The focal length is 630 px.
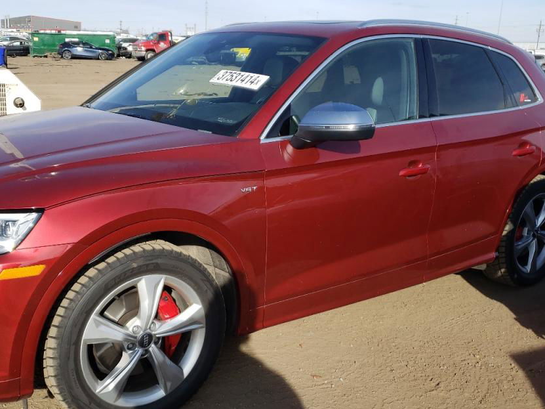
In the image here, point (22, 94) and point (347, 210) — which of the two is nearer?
point (347, 210)

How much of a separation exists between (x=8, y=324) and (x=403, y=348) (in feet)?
7.71

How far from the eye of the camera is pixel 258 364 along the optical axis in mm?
3437

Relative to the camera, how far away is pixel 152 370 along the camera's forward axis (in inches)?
116

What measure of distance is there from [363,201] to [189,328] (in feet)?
3.83

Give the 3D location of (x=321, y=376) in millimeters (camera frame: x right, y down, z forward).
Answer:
(265, 930, 3369)

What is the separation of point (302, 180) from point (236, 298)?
66cm

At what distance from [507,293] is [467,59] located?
1.77 m

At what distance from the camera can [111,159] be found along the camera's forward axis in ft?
8.65

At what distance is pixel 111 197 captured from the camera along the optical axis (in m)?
2.48

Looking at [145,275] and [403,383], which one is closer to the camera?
[145,275]

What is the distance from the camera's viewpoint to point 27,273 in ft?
7.50

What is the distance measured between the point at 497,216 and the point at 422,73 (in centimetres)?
114

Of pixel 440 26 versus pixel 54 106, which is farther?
pixel 54 106

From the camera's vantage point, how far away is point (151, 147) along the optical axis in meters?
2.79

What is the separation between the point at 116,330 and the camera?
2.59 metres

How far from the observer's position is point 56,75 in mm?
28403

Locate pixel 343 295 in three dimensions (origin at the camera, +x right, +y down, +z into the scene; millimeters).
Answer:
(395, 504, 3494)

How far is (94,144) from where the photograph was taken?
2.81 meters

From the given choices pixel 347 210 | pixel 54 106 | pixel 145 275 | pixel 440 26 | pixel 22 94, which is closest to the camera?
pixel 145 275

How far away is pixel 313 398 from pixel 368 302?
1.39 m

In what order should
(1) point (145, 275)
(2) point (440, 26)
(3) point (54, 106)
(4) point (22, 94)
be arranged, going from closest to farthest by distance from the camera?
1. (1) point (145, 275)
2. (2) point (440, 26)
3. (4) point (22, 94)
4. (3) point (54, 106)

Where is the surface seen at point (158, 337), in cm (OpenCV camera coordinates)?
(-51, 59, 274)
